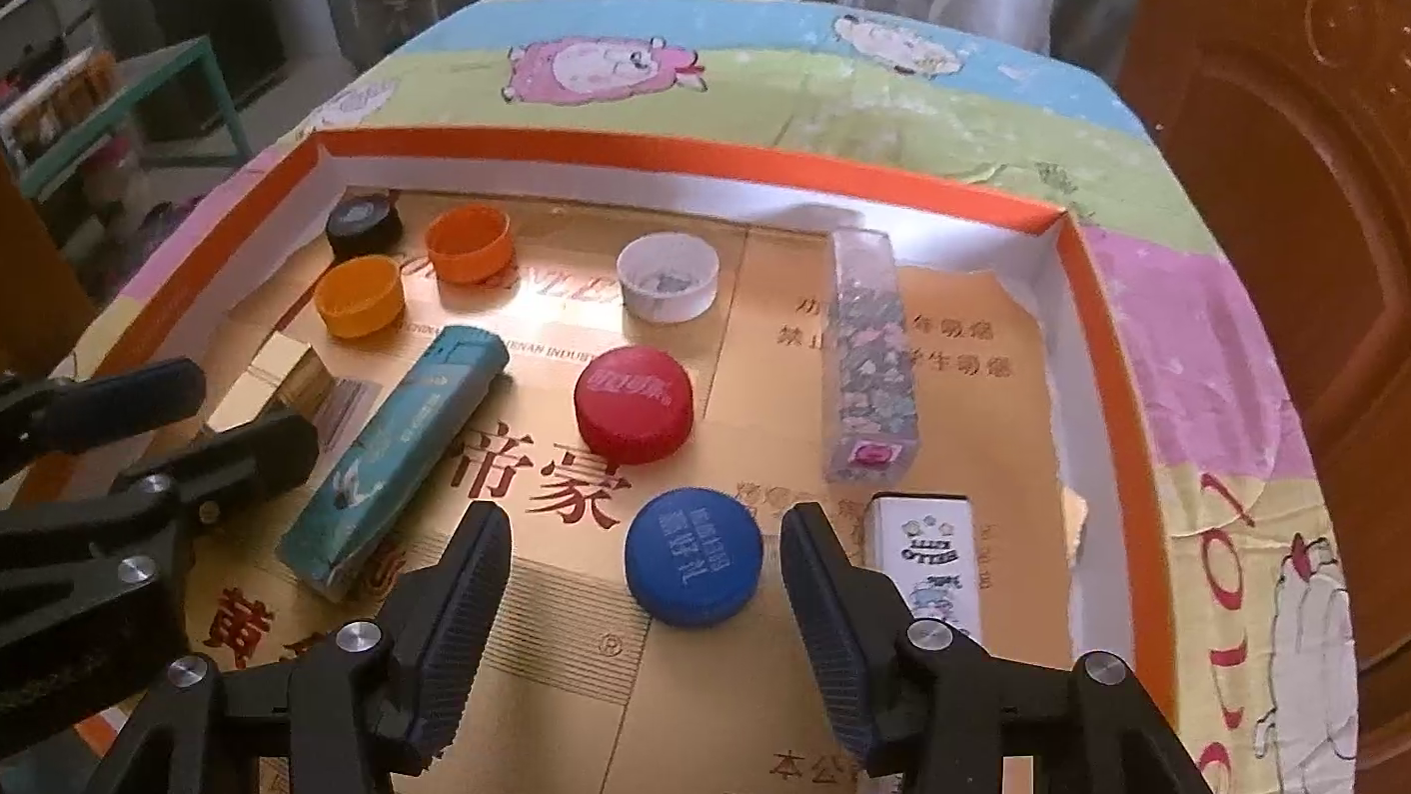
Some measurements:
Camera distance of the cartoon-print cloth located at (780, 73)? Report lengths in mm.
Looks like 312 mm.
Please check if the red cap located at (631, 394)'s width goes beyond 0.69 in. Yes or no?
yes
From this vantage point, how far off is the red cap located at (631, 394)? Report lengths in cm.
Approximately 15 cm.
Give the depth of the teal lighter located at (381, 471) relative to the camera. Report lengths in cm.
The teal lighter located at (381, 471) sits about 14 cm away.
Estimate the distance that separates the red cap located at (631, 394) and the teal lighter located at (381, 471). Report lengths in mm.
Somewhere around 64 mm.
